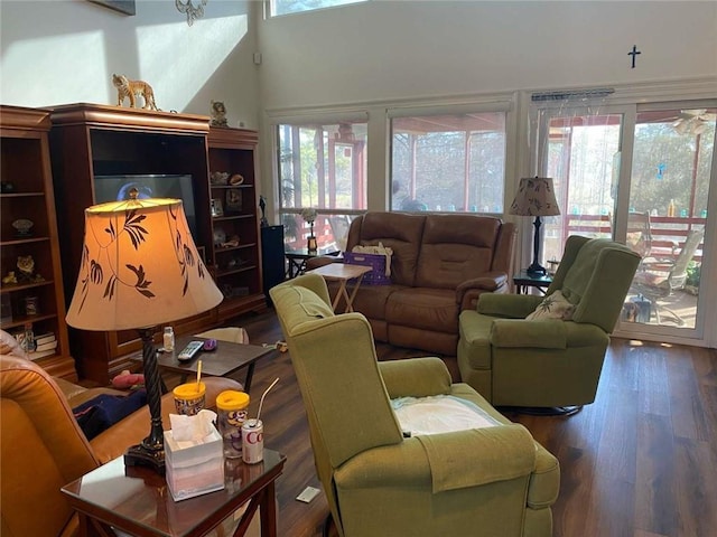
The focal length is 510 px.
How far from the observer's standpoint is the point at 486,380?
300cm

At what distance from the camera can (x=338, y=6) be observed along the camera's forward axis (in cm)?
526

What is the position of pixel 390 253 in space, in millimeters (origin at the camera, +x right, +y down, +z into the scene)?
(283, -134, 4562)

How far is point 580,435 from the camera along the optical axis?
9.26 feet

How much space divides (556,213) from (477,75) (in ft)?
5.25

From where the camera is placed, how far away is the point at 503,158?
480 cm

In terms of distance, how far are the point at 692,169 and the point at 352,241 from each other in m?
2.90

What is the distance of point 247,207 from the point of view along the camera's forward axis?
5355 millimetres

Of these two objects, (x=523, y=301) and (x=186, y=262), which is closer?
(x=186, y=262)

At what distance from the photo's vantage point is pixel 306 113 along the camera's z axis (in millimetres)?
5660

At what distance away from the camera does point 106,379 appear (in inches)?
141

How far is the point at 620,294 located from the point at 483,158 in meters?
2.38

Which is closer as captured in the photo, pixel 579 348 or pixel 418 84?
pixel 579 348

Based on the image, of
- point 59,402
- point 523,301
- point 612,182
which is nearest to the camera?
point 59,402

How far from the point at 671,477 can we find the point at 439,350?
5.93 feet

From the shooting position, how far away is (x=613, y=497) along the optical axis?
229 centimetres

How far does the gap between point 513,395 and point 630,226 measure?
7.51ft

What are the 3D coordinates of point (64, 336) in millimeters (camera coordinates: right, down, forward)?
(-2021, 466, 3533)

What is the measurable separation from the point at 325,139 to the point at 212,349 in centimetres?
344

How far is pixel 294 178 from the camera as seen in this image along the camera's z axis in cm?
599

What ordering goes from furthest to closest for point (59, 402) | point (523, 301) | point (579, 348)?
point (523, 301) > point (579, 348) > point (59, 402)

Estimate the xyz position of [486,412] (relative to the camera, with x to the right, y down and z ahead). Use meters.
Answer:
(0.53, 0.60, 2.13)

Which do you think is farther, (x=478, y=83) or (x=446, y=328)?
(x=478, y=83)
